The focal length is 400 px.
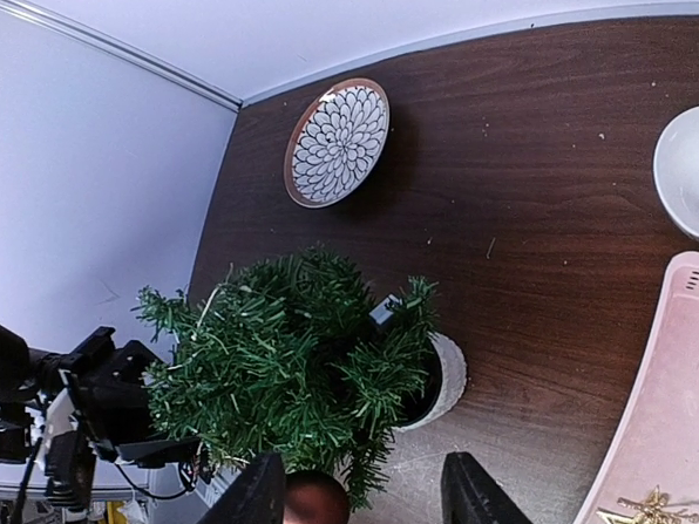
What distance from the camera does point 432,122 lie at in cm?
48.1

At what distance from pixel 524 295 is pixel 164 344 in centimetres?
78.3

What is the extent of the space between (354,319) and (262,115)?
67.1cm

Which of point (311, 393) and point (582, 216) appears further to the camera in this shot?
point (582, 216)

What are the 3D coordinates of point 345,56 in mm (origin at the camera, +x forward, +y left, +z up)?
(639, 8, 362)

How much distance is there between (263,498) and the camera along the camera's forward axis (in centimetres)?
7.7

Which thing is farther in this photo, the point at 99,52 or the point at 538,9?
the point at 99,52

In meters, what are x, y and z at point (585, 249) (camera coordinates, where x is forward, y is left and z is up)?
(0.325, -0.219, 0.012)

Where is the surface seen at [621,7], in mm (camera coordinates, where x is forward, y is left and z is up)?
(326, -320, 302)

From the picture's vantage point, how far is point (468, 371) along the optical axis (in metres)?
0.381

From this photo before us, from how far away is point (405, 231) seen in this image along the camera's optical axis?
47.6 cm

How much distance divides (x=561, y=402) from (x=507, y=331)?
0.089 metres

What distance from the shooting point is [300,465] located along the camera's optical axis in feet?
0.700

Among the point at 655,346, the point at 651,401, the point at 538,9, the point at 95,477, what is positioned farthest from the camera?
the point at 95,477

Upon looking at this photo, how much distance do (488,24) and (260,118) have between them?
50.9cm

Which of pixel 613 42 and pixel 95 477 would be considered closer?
pixel 613 42

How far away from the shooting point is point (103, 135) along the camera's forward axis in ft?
2.333

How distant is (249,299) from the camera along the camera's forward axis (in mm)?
216

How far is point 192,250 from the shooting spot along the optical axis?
89.9cm

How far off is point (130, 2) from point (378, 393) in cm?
76.1

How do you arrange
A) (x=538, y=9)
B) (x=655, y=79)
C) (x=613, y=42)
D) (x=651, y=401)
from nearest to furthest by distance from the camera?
(x=651, y=401)
(x=655, y=79)
(x=613, y=42)
(x=538, y=9)

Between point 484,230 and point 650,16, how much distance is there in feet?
1.083

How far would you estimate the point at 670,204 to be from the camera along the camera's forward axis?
23.0cm
